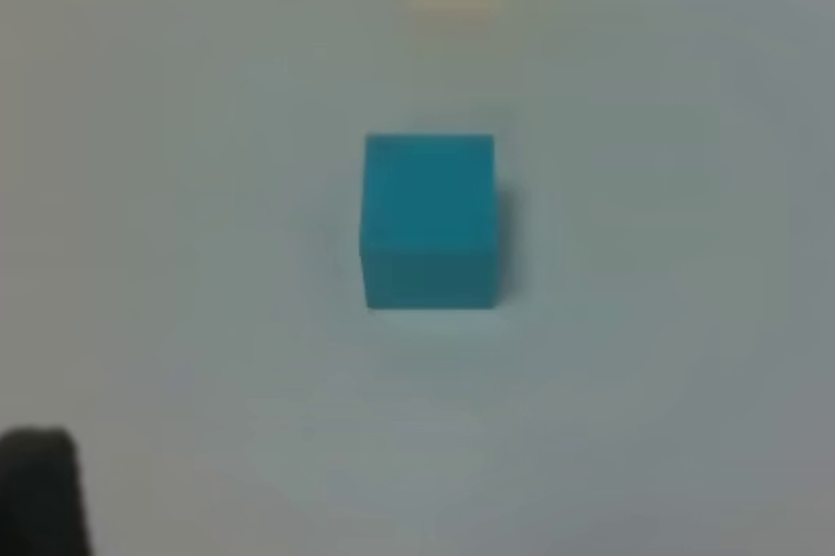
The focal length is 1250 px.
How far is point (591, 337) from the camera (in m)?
0.401
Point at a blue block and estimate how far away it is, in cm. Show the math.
Location: (427, 187)
Edge pixels: (429, 136), (429, 306)
Span in the image = 306 - 136 = 170 px
Real span ≈ 5.5 cm
Depth = focal length × real span / span in the image = 1250 × 5.5 / 170 = 40.4 cm
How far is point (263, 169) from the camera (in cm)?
43.7
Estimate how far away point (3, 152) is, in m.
0.439
